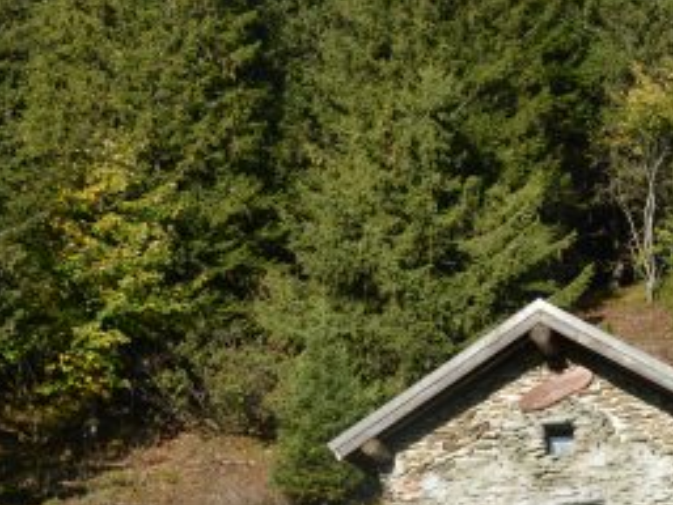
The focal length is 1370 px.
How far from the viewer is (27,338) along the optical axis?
38.0m

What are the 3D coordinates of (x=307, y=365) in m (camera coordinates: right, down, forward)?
(-0.68, 2.74, 33.37)

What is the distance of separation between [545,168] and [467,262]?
9.05 meters

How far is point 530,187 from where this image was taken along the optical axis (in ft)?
137

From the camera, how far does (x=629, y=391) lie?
728 inches

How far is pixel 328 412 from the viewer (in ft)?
107

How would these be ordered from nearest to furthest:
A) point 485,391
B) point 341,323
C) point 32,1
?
point 485,391 → point 341,323 → point 32,1

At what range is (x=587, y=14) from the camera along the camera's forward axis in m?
56.9

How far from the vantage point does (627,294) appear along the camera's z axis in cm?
5298

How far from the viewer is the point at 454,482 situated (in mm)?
18988

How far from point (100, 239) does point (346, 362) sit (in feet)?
37.2

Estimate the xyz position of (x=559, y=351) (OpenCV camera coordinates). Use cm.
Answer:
(309, 138, 1882)

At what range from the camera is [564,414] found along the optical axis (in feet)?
61.4

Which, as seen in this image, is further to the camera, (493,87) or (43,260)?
(493,87)

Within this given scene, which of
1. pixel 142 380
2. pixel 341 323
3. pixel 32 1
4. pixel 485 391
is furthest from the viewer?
pixel 32 1

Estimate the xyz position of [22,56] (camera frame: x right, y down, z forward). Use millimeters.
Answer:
(-11034, -6927, 49887)

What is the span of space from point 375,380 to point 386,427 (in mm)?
17508

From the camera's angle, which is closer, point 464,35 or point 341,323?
point 341,323

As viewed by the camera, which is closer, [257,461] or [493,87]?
[257,461]

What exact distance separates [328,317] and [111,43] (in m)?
14.6

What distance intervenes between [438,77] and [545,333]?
24.7 m

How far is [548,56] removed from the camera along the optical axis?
5322 centimetres

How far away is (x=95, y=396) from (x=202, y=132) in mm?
9167
